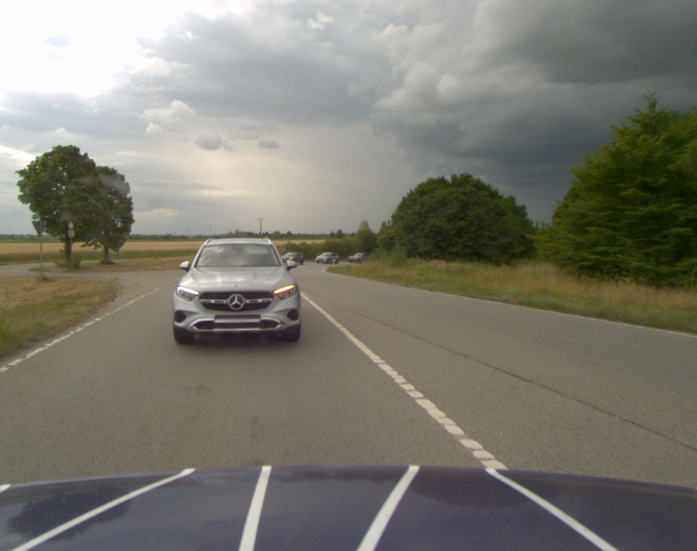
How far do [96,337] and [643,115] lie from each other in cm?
1892

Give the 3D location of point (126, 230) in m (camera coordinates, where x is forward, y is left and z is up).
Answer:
(32.73, 18.31, 3.60)

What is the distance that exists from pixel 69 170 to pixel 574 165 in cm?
2824

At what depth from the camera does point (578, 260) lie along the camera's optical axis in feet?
58.6

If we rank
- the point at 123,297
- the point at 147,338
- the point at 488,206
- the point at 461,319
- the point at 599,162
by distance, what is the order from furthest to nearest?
the point at 488,206
the point at 599,162
the point at 123,297
the point at 461,319
the point at 147,338

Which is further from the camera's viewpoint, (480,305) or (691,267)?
(691,267)

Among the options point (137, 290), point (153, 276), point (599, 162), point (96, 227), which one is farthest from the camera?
point (96, 227)

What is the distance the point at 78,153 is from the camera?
26.2 metres

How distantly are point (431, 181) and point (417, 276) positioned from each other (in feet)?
74.5

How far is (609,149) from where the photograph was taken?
16.2 metres

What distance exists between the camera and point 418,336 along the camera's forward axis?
8.13m

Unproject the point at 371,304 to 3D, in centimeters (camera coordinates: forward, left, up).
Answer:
(1245, -48, -78)

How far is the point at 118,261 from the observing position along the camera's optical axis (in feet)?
122

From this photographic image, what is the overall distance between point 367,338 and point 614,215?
15.9 metres

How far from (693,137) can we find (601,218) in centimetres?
365

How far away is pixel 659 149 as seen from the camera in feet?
52.8

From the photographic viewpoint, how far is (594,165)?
58.3ft

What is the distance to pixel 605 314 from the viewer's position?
1059 centimetres

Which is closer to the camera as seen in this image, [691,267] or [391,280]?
[691,267]

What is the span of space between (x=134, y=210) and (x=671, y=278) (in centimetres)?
3359

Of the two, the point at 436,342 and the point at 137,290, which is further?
the point at 137,290

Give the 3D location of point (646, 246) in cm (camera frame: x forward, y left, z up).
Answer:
(1918, -1103, 119)

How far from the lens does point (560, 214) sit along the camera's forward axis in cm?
1945
